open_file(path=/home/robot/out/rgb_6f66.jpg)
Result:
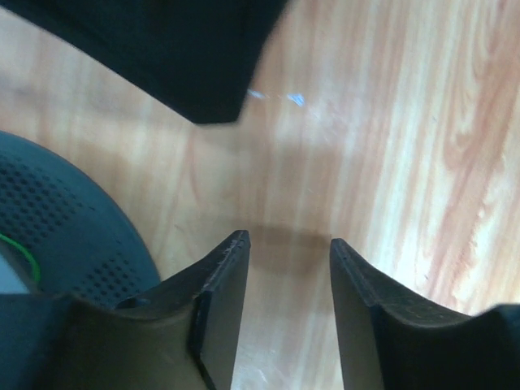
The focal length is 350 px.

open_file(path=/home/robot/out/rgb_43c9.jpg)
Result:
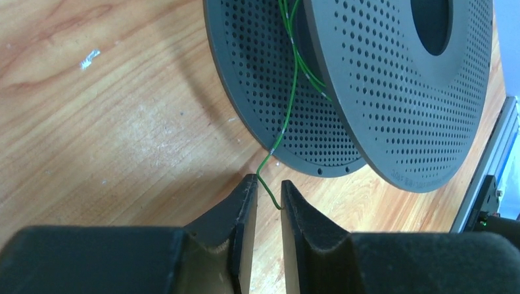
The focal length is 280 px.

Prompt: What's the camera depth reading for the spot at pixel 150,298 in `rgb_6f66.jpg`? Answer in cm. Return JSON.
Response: {"estimate_cm": 8.0}

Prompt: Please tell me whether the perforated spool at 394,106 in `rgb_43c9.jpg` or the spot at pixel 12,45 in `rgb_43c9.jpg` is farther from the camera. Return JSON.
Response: {"estimate": "perforated spool at 394,106 in `rgb_43c9.jpg`"}

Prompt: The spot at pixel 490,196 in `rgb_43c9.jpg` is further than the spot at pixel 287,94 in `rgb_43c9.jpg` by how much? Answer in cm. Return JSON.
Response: {"estimate_cm": 26.3}

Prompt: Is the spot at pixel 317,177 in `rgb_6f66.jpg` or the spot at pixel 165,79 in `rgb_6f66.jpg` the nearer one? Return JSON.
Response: {"estimate": "spot at pixel 165,79 in `rgb_6f66.jpg`"}

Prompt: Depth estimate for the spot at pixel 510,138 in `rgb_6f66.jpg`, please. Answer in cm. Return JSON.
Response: {"estimate_cm": 13.9}

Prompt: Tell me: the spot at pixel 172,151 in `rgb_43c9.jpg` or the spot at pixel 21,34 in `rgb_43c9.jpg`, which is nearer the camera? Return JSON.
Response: {"estimate": "spot at pixel 21,34 in `rgb_43c9.jpg`"}

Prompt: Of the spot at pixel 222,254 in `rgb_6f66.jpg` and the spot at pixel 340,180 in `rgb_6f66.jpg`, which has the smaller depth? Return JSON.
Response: {"estimate": "spot at pixel 222,254 in `rgb_6f66.jpg`"}

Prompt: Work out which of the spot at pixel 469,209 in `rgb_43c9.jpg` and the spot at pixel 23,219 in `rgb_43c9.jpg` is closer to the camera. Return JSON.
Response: {"estimate": "spot at pixel 23,219 in `rgb_43c9.jpg`"}

